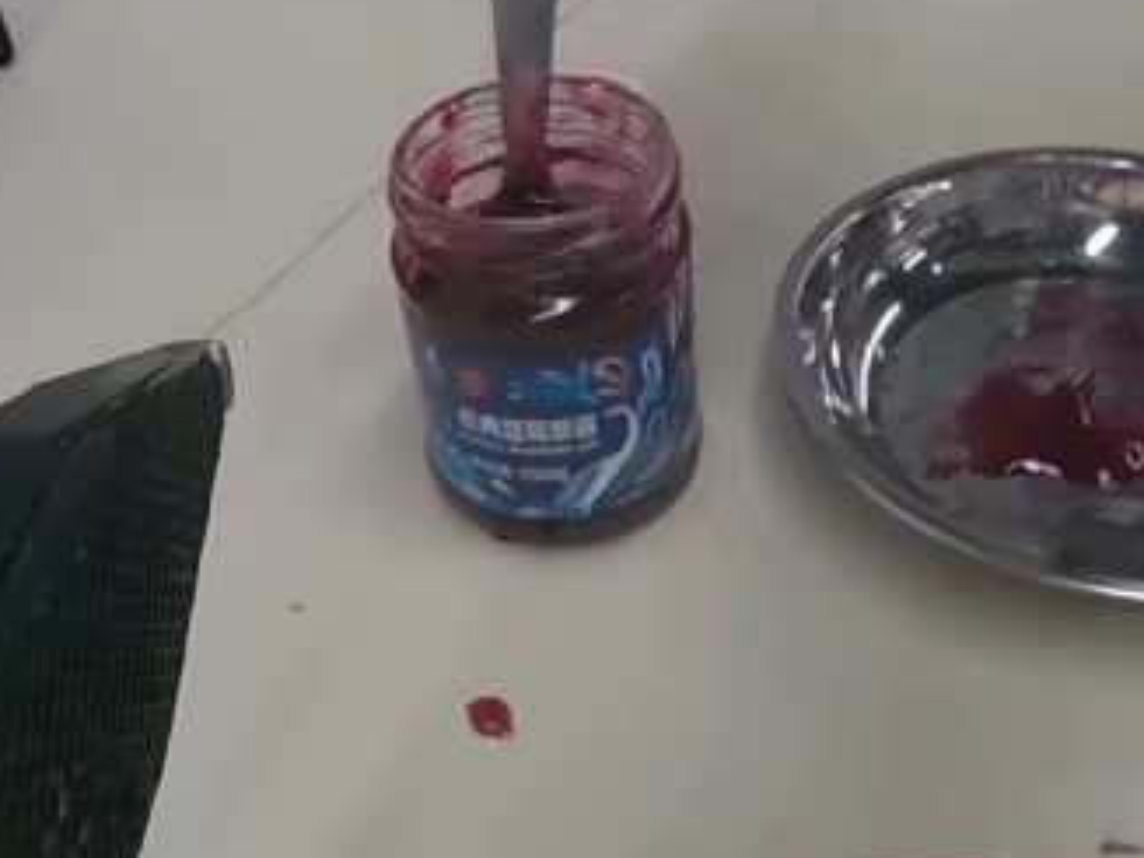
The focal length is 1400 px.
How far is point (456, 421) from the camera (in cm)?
26.9
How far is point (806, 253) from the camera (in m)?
0.32
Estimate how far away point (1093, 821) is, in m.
0.23
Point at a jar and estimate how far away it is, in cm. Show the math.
Pixel: (547, 299)
Endpoints: (406, 318), (689, 303)
Size in pixels = sqrt((689 - 406)^2 + (318 - 303)^2) = 283 px
True size: about 5.3 cm
Depth = focal length * true size / size in pixels = 1400 * 5.3 / 283 = 26.2 cm
